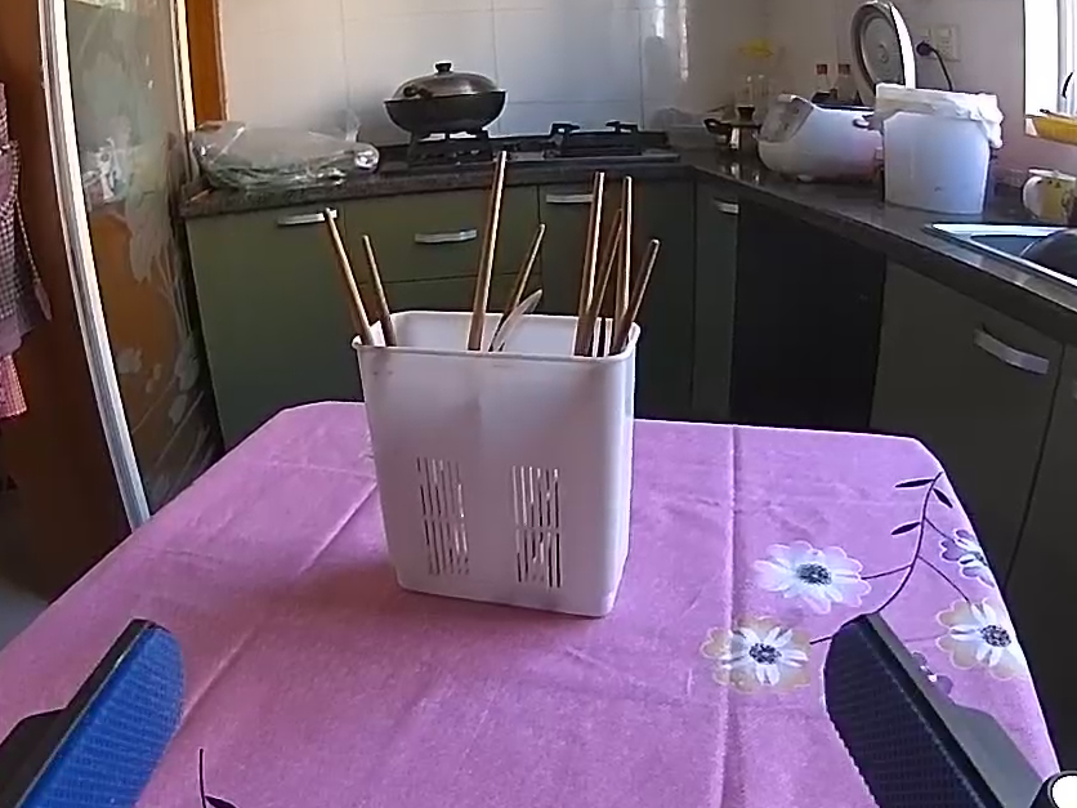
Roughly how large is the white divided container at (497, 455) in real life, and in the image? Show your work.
Actual size ≈ 13.8 cm
Edge pixels: (374, 456), (630, 468)
Apparent size = √((630 - 374)² + (468 - 456)²) = 256 px
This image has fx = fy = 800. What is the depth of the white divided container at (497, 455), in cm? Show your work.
Distance = focal length · actual size / apparent size = 800 · 13.8 / 256 = 43.1 cm
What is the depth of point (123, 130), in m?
1.509
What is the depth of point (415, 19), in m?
2.158
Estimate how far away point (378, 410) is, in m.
0.420
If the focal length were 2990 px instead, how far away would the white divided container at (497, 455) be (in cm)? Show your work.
Distance = focal length · actual size / apparent size = 2990 · 13.8 / 256 = 161.2 cm
